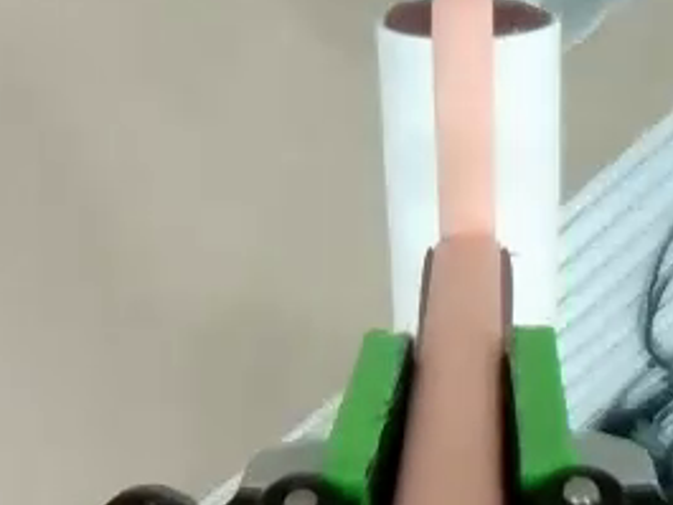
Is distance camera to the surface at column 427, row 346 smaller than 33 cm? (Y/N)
Y

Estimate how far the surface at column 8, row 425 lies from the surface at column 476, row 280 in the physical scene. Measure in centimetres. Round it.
37 cm

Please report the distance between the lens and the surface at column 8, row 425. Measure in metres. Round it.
0.46 m

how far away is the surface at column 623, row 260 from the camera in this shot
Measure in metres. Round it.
0.72 m

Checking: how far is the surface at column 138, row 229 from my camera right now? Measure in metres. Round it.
0.43 m

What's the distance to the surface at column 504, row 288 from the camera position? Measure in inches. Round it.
6 in

